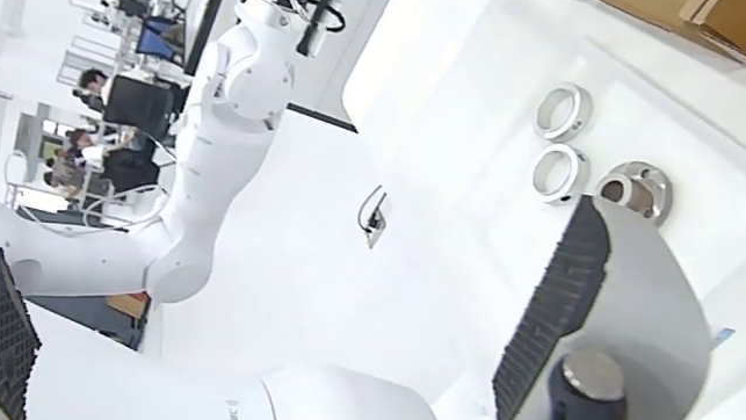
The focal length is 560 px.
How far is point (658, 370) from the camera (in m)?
0.081
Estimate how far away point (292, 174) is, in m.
3.181
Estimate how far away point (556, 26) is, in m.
0.504
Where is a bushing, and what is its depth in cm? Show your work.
Location: (634, 189)
Edge pixels: (610, 172), (672, 204)
Apparent size = sqrt((672 - 610)**2 + (204 - 172)**2) = 70 px
Actual size ~ 4.4 cm
Distance from the camera = focal length * actual size / apparent size = 560 * 4.4 / 70 = 35.2 cm
